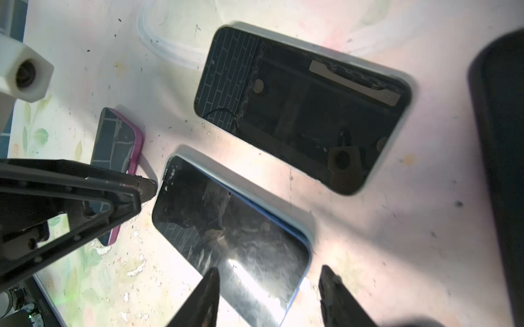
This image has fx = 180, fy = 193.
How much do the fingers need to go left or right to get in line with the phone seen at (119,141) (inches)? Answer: 6.3 left
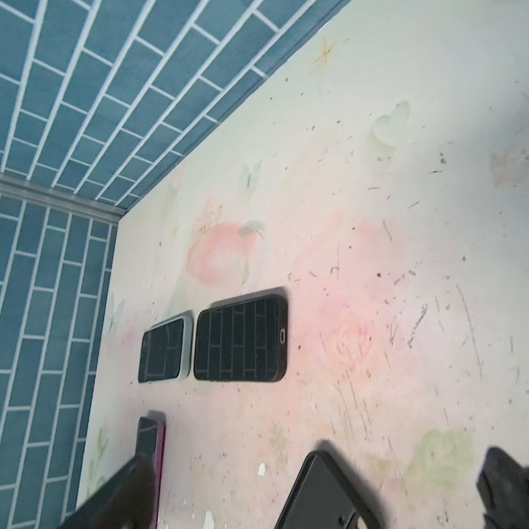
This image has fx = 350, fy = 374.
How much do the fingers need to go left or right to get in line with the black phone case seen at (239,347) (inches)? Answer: 2.7 left
